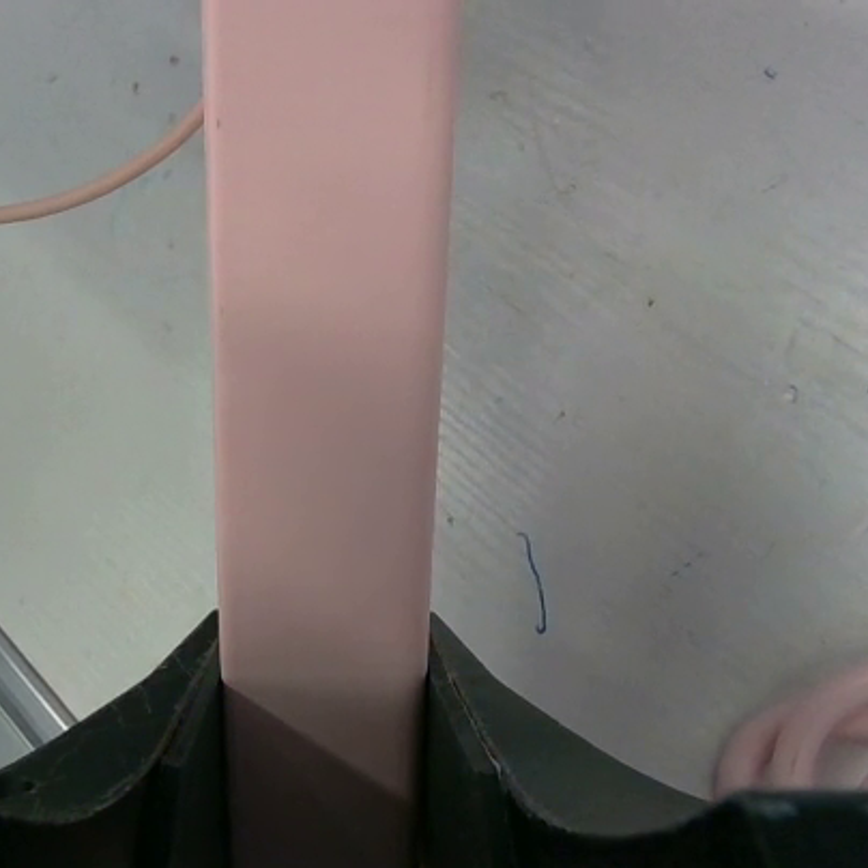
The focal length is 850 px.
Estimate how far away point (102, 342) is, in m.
0.261
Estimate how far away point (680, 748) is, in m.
0.182
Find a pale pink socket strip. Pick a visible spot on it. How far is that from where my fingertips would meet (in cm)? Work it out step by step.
Where the fingertips would meet: at (327, 631), depth ≈ 14.9 cm
Pale pink socket strip: at (329, 97), depth ≈ 9.3 cm
Forward = object depth − fingertip depth = 9.3 − 14.9 = -5.6 cm
Right of the fingertips ≈ 0.1 cm
Down from the fingertips ≈ -6.6 cm
Straight-line distance = √(forward² + right² + down²) = √((-5.6)² + 0.1² + (-6.6)²) = 8.7 cm
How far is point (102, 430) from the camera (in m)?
0.263
